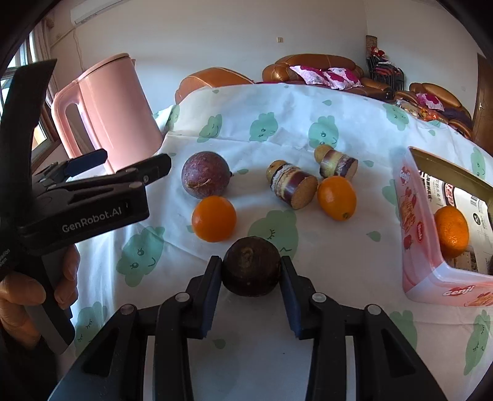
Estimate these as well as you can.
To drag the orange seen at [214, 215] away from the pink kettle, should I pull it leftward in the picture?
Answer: no
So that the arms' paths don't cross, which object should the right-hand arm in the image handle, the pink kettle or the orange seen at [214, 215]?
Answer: the orange
